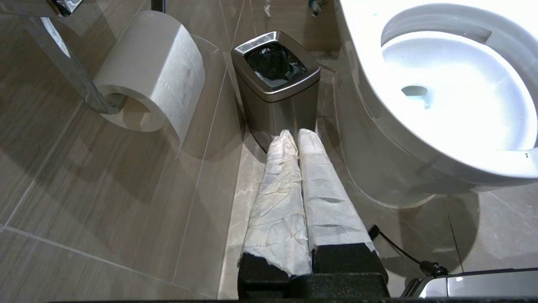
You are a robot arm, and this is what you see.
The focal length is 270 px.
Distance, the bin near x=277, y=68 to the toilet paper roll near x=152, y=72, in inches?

21.9 in

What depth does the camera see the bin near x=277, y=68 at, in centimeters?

75.6 cm

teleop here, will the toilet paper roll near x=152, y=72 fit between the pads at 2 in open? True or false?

false

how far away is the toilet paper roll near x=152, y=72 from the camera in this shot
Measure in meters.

0.238 m

